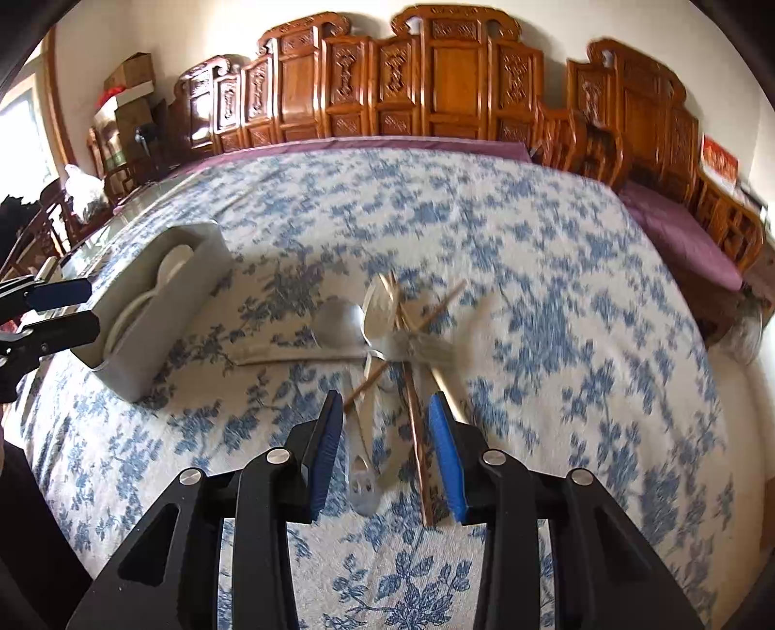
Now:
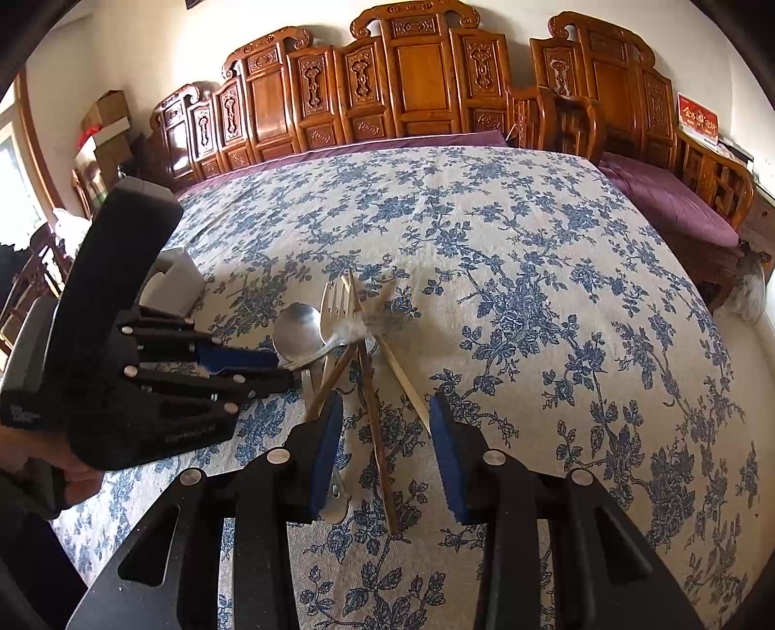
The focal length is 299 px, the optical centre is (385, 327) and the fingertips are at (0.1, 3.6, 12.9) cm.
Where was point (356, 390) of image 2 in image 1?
[396, 389]
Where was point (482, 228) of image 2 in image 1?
[513, 246]
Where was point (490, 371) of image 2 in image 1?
[518, 383]
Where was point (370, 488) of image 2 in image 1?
[408, 482]
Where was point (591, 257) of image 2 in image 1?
[609, 288]
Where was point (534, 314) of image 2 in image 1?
[557, 336]
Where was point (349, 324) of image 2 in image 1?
[391, 325]
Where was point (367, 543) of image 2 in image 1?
[403, 533]
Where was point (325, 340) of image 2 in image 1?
[368, 338]
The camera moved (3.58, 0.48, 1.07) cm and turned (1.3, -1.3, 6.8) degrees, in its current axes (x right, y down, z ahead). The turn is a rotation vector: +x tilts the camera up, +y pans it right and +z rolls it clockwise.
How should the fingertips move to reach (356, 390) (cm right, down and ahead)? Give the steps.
In image 1: (396, 389)
Lens distortion: small
With the camera's turn undone = (396, 389) rotated by (-1.3, 1.3, -6.8) degrees = (411, 394)
Shift in x = 411 - 356 = 55 px
Pixels from centre = 411 - 385 = 26 px
Depth = (focal length * move right - pixels from centre * move ahead) / shift = (299 * 3.58 - 26 * 1.07) / 55 = (1070.42 - 27.82) / 55 = 1042.6 / 55 = 19.0 cm
Right of the camera = (x - centre x) * depth / focal length = (356 - 385) * 19.0 / 299 = -1.8 cm
Down from the camera = (y - centre y) * depth / focal length = (390 - 327) * 19.0 / 299 = 4.0 cm
From the fingertips = (right, down, depth) - fingertips = (-1.8, 4.0, 19.0) - (0.1, 3.6, 12.9) = (-1.9, 0.4, 6.1) cm
Would the fingertips close on that exact spot? no
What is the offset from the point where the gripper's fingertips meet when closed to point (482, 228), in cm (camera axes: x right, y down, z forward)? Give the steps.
In image 1: (513, 246)
Lens distortion: too large to triangulate
Estimated depth ≈ 28.8 cm
Right of the camera ≈ 10.1 cm
Down from the camera ≈ -10.3 cm
From the fingertips = (right, down, depth) - fingertips = (10.1, -10.3, 28.8) - (0.1, 3.6, 12.9) = (10.0, -13.9, 15.9) cm
Would the fingertips close on that exact spot? no
